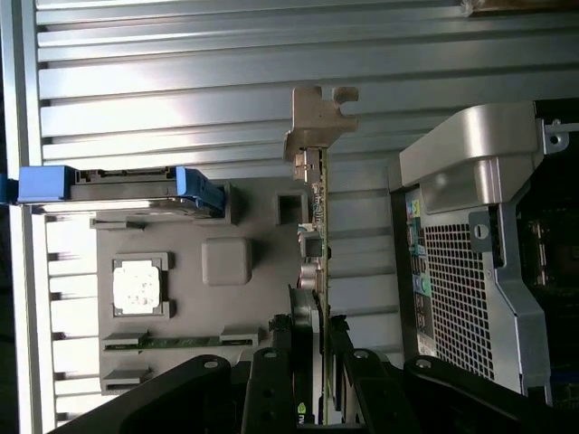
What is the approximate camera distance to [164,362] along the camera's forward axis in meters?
0.35

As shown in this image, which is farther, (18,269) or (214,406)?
(18,269)

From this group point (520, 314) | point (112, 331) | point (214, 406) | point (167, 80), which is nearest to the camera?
point (214, 406)

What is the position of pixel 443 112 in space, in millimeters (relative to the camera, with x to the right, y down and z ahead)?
(162, -114, 370)

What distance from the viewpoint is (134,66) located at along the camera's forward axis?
372 mm

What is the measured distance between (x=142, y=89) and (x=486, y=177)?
13.19 inches

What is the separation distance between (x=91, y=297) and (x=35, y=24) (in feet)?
0.98

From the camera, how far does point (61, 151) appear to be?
1.209 ft

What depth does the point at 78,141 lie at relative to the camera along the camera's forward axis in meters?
0.37

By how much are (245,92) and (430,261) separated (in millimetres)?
246

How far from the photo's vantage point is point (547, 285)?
34.1 centimetres

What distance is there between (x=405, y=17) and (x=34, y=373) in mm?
533

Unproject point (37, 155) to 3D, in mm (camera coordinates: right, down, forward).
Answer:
(-261, -69, 366)

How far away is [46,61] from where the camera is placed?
14.84 inches

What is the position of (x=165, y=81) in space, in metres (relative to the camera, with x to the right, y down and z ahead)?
(-0.129, -0.147, 0.371)

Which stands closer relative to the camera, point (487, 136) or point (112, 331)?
point (487, 136)

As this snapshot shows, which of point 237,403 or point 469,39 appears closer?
point 237,403

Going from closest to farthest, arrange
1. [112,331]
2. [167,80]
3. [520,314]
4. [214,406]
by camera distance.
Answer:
1. [214,406]
2. [520,314]
3. [112,331]
4. [167,80]

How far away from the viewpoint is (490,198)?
20.4 cm

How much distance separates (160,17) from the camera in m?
0.38

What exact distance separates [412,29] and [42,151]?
1.349 feet

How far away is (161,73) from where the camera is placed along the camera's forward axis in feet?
1.22

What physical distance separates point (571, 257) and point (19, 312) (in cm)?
55.2
